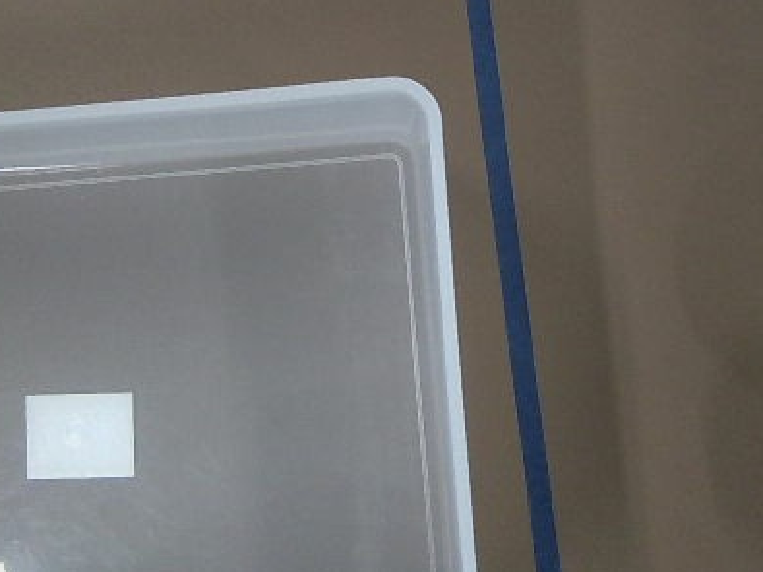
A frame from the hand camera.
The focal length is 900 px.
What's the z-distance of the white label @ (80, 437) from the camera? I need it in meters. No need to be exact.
0.37 meters
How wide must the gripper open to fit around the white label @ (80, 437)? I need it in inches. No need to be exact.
2 inches
